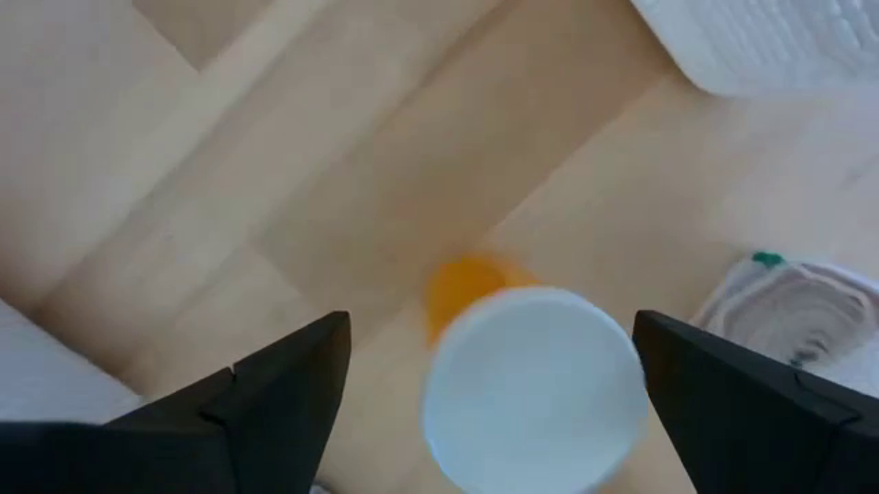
Query: If a laser pointer held at the bandage roll near <805, 309> put its dot on the white bottle near <533, 391>, in which direction across the image was it shining, left or right?
Result: left
Query: When the white bottle near <533, 391> is pulled away from the bandage roll near <805, 309>, which side of the white bottle near <533, 391> goes first, left or right?
Result: left
Query: Which of the bandage roll near <805, 309> or the white bottle near <533, 391> could the wrist camera touch with a shorter straight move?
Result: the white bottle
